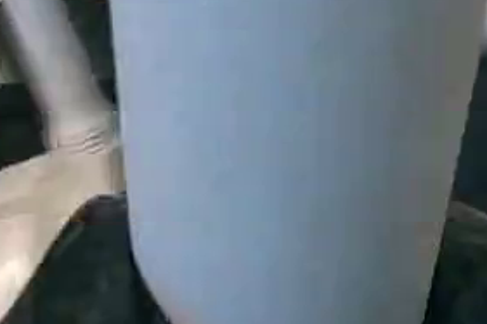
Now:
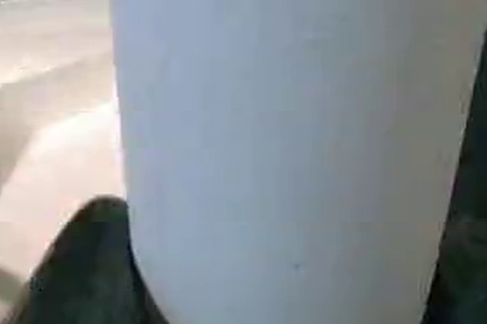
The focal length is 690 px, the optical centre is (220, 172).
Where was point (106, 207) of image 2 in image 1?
on the gripper
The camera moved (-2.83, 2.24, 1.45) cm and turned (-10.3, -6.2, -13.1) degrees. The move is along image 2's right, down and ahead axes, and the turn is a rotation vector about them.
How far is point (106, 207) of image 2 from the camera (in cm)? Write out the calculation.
Match in image 1: it moves with the camera, so can't triangulate
Depth ≈ 7.9 cm
